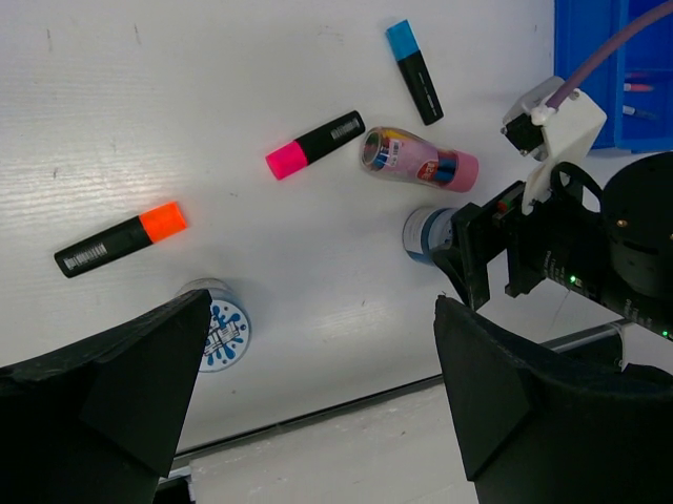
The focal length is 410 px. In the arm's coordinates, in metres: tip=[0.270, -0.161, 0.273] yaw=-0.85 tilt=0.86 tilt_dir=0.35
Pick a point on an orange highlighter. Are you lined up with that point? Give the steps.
Orange highlighter: pixel (148, 228)
Going straight down, the gripper lands at: (224, 249)
Error right in the image ≈ -0.066 m
Error up in the image ≈ 0.021 m
Image right, in the arm's axes = (cos(yaw), sin(yaw)) = (cos(-0.85), sin(-0.85)) = (0.660, -0.751)
Image up, in the arm's axes = (-sin(yaw), cos(yaw)) = (0.751, 0.660)
Move = error right × image right + error up × image up = -0.066 × (0.660, -0.751) + 0.021 × (0.751, 0.660) = (-0.028, 0.063) m
New position = tip + move = (0.270, -0.161) + (-0.028, 0.063) = (0.242, -0.098) m
Length of the move = √((-0.028)² + 0.063²) = 0.069 m
Lined up (within 0.02 m)? 0.069 ≥ 0.02, so no
